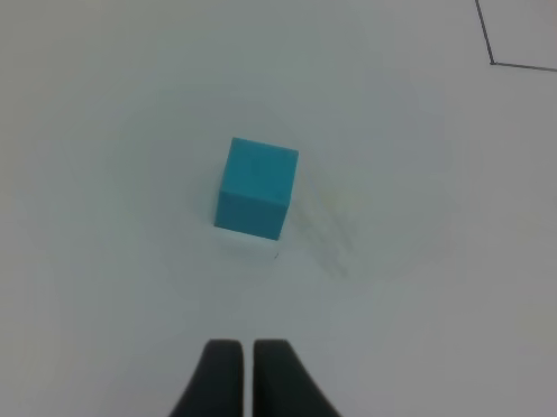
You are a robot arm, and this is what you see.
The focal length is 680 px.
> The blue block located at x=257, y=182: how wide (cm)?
3.9
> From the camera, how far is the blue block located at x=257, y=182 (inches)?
15.3
